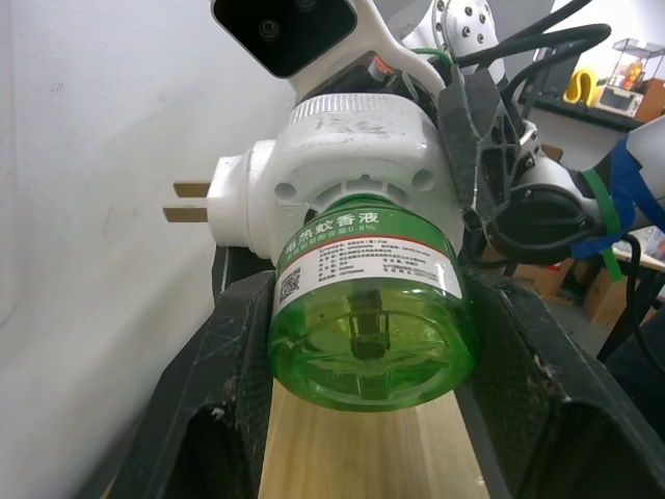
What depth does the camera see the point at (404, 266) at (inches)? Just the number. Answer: 2.9
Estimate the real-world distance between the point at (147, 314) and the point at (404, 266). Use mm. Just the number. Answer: 375
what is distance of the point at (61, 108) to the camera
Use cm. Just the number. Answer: 24.2
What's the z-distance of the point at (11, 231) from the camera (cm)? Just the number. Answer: 22.6
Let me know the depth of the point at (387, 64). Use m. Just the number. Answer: 0.146
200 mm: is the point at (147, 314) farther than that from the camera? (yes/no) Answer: yes
